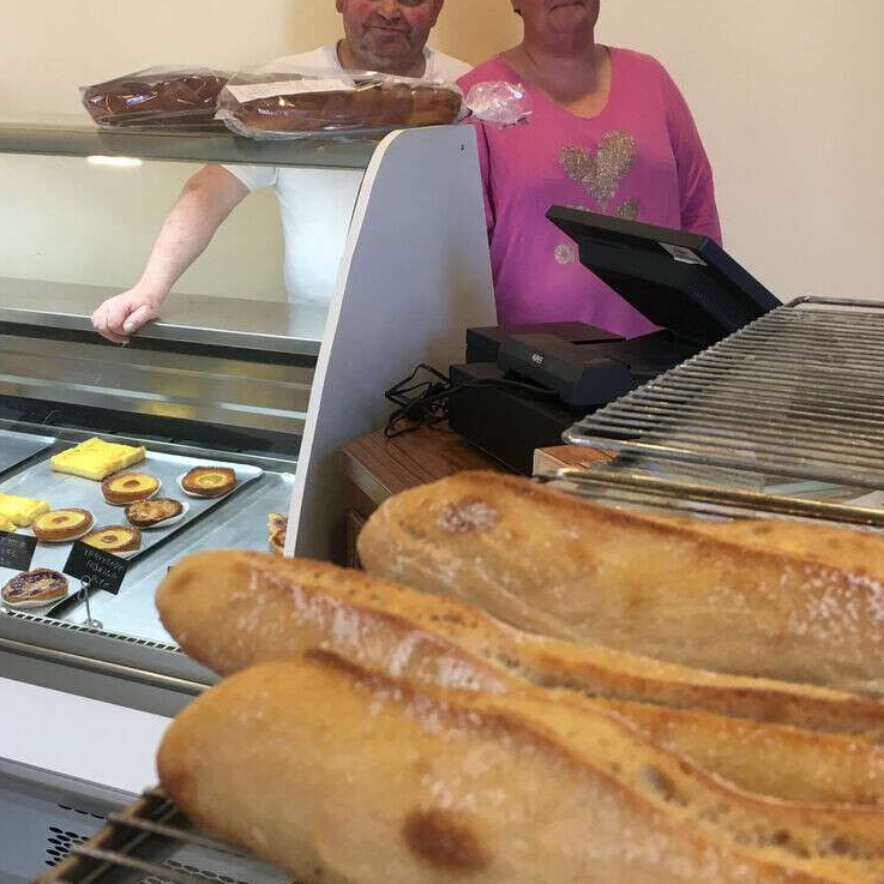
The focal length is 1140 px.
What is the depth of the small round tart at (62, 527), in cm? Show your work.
Endpoints: (31, 529), (94, 518)
True size ≈ 13.8 cm
Apparent size = √((94 - 31)² + (529 - 518)²) = 64 px
Depth = focal length × true size / apparent size = 1140 × 13.8 / 64 = 245.8 cm
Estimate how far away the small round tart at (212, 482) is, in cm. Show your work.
Endpoints: (179, 483), (237, 483)
True size ≈ 13.0 cm
Apparent size = 237 - 179 = 58 px
Depth = focal length × true size / apparent size = 1140 × 13.0 / 58 = 255.5 cm
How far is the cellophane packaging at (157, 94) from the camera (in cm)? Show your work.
Endpoints: (82, 98), (218, 98)
True size ≈ 27.6 cm
Apparent size = 218 - 82 = 136 px
Depth = focal length × true size / apparent size = 1140 × 27.6 / 136 = 231.4 cm
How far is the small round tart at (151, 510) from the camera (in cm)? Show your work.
Endpoints: (127, 519), (183, 504)
True size ≈ 12.6 cm
Apparent size = √((183 - 127)² + (519 - 504)²) = 58 px
Depth = focal length × true size / apparent size = 1140 × 12.6 / 58 = 247.7 cm
